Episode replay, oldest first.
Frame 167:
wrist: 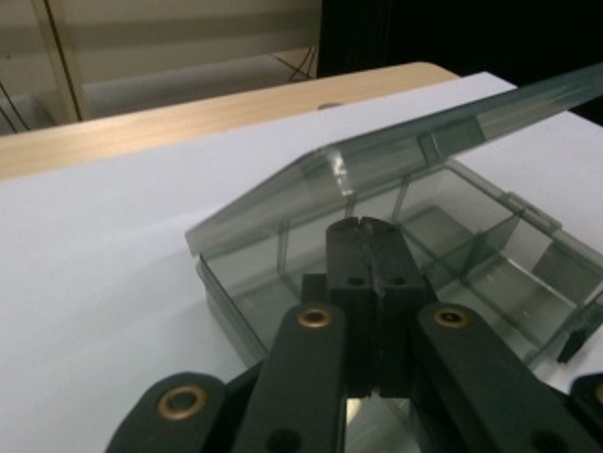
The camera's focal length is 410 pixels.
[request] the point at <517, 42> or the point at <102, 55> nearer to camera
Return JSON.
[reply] {"estimate": "point at <517, 42>"}
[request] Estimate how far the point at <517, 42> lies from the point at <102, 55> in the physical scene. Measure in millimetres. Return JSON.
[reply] {"estimate_mm": 1220}
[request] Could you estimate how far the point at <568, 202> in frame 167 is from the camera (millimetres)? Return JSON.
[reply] {"estimate_mm": 340}
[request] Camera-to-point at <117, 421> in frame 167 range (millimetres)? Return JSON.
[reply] {"estimate_mm": 180}
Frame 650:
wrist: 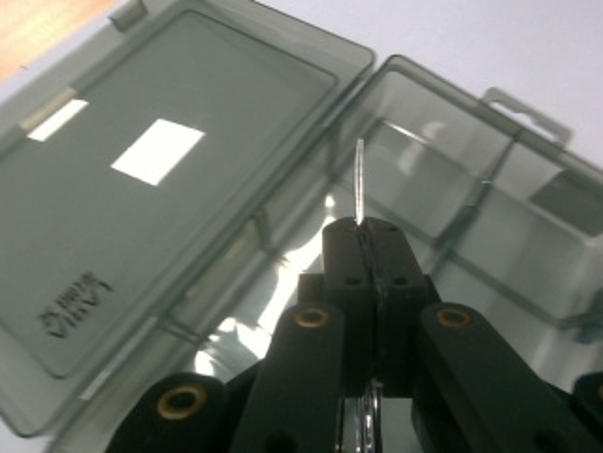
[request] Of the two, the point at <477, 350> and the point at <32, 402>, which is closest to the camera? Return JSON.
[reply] {"estimate": "point at <477, 350>"}
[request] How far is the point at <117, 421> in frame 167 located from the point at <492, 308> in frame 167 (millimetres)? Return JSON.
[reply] {"estimate_mm": 210}
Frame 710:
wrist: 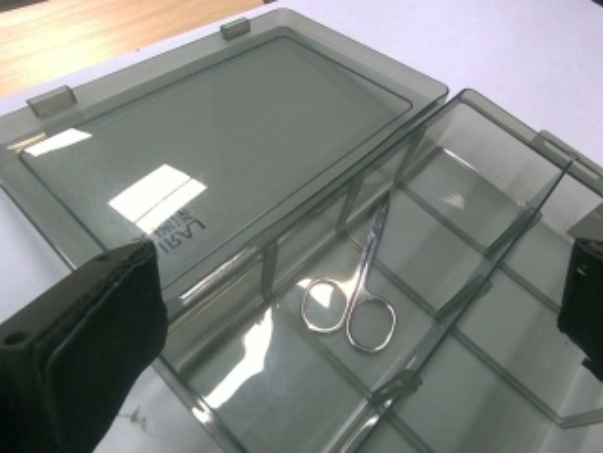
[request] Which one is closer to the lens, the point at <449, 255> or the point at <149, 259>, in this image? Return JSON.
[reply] {"estimate": "point at <149, 259>"}
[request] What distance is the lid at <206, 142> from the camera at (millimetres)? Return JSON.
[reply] {"estimate_mm": 218}
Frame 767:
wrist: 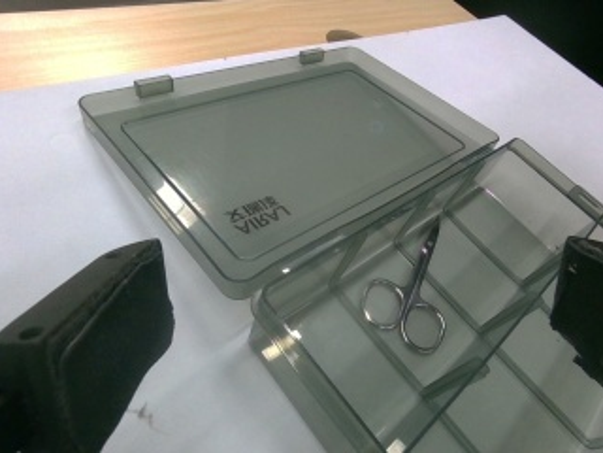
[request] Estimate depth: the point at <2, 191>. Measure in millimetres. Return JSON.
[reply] {"estimate_mm": 175}
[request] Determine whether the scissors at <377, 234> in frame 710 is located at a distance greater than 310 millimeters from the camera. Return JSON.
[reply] {"estimate": false}
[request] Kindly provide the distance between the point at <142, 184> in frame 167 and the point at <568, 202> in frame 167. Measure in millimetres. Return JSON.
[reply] {"estimate_mm": 347}
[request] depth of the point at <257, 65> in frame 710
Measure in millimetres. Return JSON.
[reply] {"estimate_mm": 258}
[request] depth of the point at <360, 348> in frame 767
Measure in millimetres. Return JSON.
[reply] {"estimate_mm": 176}
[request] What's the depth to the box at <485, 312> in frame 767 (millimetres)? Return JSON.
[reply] {"estimate_mm": 206}
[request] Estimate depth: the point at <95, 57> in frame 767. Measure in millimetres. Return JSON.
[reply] {"estimate_mm": 275}
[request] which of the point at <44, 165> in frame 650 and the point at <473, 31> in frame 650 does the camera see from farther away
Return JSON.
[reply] {"estimate": "point at <473, 31> in frame 650"}
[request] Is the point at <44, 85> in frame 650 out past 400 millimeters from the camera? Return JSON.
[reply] {"estimate": false}
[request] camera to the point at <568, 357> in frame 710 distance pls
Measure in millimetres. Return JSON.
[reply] {"estimate_mm": 181}
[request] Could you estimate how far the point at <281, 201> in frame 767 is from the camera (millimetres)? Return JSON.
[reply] {"estimate_mm": 213}
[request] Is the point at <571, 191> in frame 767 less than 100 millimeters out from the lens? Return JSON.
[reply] {"estimate": false}
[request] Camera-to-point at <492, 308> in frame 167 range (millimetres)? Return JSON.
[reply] {"estimate_mm": 245}
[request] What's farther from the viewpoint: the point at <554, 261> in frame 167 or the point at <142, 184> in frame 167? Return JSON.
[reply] {"estimate": "point at <142, 184> in frame 167"}
